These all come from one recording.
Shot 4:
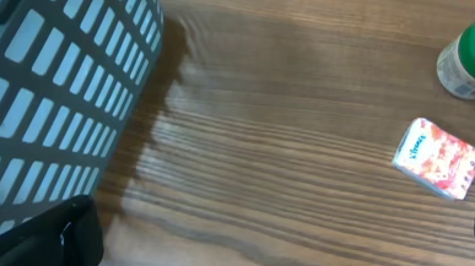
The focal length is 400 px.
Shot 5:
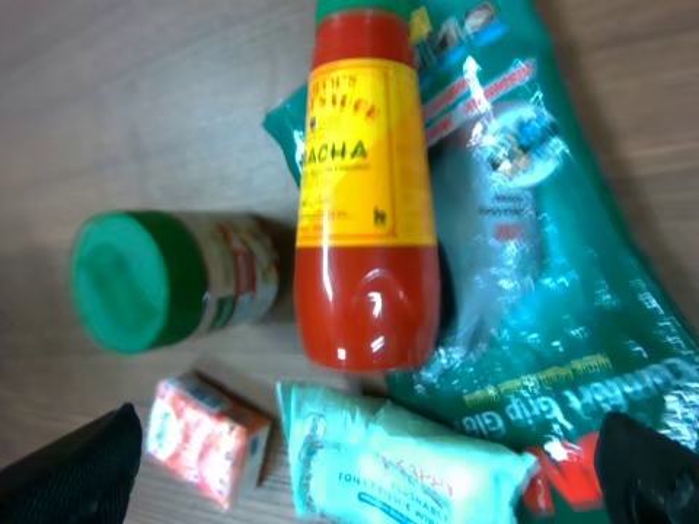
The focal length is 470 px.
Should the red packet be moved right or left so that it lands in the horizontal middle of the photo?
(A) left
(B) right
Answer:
(B)
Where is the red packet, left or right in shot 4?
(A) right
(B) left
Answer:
(A)
